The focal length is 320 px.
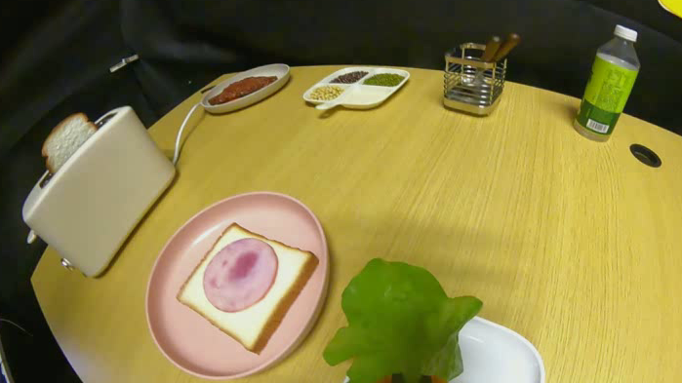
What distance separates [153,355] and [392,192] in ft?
1.07

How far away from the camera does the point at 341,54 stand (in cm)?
70.7

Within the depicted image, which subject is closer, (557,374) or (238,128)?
(557,374)

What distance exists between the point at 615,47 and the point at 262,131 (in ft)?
1.73

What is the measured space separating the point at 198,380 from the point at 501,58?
0.51 meters

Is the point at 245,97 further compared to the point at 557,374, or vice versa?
the point at 245,97

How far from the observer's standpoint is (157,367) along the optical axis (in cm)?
23.8

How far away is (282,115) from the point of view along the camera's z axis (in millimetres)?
536

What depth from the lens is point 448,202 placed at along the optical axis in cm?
30.9

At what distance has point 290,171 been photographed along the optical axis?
405 millimetres

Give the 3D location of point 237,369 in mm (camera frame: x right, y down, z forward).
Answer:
(-91, 150, 206)

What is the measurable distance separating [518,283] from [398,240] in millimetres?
117

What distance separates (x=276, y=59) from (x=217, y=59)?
0.24 metres

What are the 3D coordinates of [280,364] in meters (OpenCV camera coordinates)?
(-0.057, 0.153, 0.218)

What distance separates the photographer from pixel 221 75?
3.046 ft

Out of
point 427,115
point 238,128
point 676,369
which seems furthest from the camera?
point 238,128

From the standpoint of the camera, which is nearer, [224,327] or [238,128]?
[224,327]

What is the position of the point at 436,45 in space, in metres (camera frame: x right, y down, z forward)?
(0.171, -0.361, 0.585)

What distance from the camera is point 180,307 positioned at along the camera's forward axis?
0.27m

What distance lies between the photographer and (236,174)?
1.411 feet

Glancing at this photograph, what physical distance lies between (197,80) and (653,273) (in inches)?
49.06

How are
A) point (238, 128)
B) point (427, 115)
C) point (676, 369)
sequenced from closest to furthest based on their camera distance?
point (676, 369), point (427, 115), point (238, 128)

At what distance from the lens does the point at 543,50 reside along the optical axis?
47.6 centimetres
